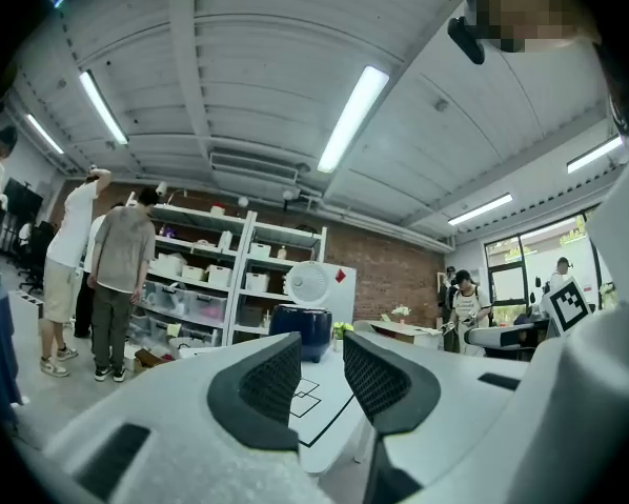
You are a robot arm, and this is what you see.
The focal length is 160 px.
Measure the straight-line distance from the spot at pixel [275, 244] to the spot at pixel [216, 132].
a. 3.96 m
b. 8.54 m
c. 1.84 m
c.
Please report the distance between the lens and the spot at pixel [209, 162].
a. 1.84 m
b. 9.70 m
c. 5.57 m
d. 3.20 m
a.
Find the distance between the spot at pixel [413, 296] and the spot at pixel [422, 243].
a. 2.21 m
b. 1.29 m
b.
Need to know the nearer one: the spot at pixel [275, 244] or the spot at pixel [422, 243].
a. the spot at pixel [275, 244]
b. the spot at pixel [422, 243]
a.
Please give distance of the spot at pixel [209, 162] from the spot at pixel [217, 210].
a. 0.74 m
b. 0.40 m
a.
Depth estimate for the spot at pixel [413, 296], please.
a. 3.17 m
b. 6.02 m
a.
Estimate the distance from the camera to the spot at pixel [216, 132].
a. 2.71 m
b. 1.62 m
b.
